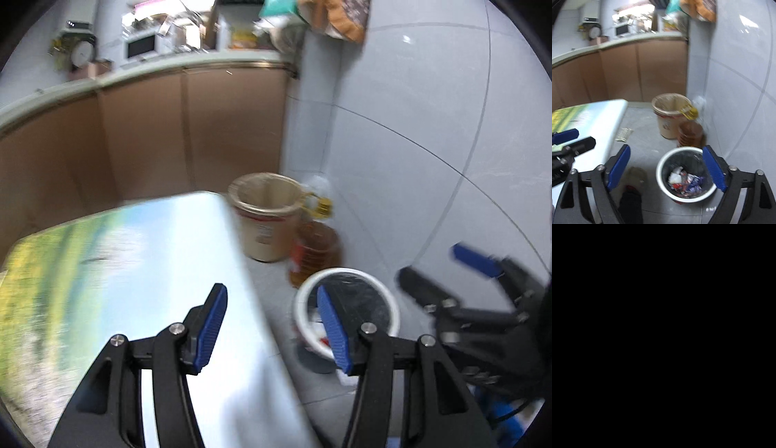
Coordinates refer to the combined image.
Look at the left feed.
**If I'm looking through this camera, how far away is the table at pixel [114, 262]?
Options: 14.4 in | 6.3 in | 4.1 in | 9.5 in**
9.5 in

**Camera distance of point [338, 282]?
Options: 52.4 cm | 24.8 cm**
52.4 cm

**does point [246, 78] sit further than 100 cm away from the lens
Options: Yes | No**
No

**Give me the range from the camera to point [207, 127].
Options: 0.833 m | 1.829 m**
0.833 m

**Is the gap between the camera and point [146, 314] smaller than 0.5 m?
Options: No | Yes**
Yes

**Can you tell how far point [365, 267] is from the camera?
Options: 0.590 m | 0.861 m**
0.590 m

